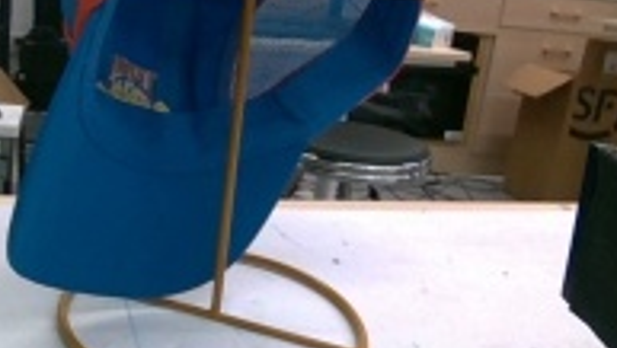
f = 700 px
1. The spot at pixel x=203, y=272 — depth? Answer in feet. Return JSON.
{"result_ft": 1.2}
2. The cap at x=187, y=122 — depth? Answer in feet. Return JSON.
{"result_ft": 1.1}
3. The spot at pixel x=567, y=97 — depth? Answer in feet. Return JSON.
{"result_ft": 8.6}
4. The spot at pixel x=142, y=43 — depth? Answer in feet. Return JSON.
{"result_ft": 1.0}
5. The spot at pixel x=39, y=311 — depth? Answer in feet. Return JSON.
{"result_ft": 1.1}
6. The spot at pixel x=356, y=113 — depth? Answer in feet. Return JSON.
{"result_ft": 10.0}
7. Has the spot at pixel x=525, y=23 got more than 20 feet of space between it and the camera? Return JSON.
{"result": false}
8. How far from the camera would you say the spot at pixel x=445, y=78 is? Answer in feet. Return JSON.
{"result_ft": 10.1}
